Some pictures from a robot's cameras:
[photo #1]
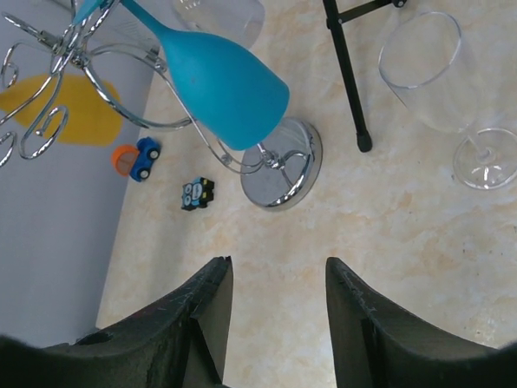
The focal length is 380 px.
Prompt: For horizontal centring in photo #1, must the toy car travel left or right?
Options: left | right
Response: right

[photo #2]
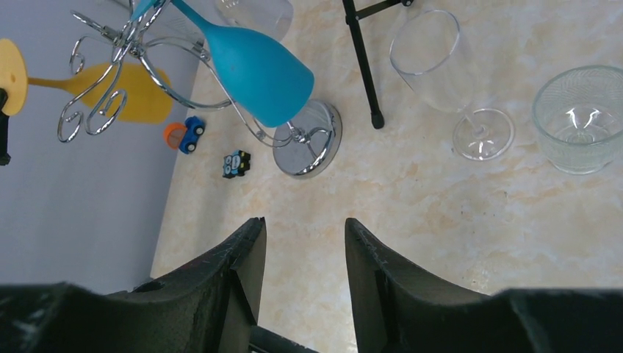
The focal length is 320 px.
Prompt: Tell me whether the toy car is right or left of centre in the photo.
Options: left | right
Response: left

